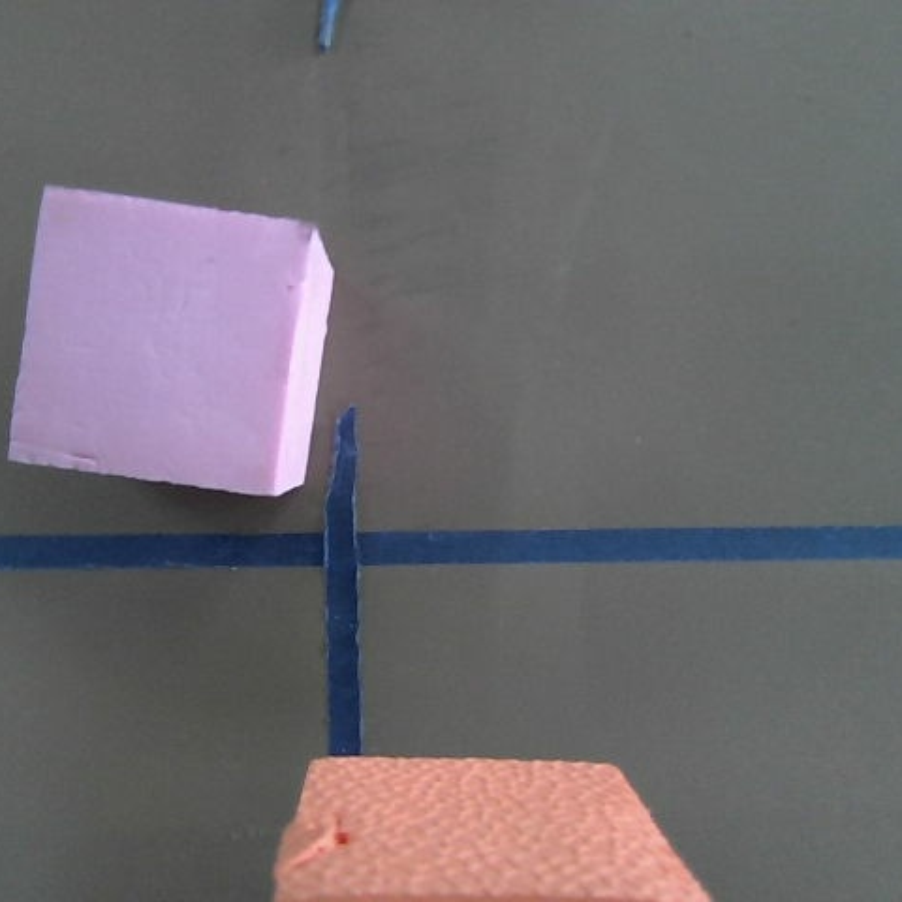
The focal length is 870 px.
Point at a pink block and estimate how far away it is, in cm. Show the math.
Location: (177, 318)
Endpoints: (153, 480), (191, 206)
Span in pixels = √((191 − 153)² + (480 − 206)²) = 277 px
True span ≈ 6.3 cm
Depth = focal length × true span / span in pixels = 870 × 6.3 / 277 = 19.8 cm
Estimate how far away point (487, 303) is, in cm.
26.0
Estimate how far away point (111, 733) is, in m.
0.25
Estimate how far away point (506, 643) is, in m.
0.26
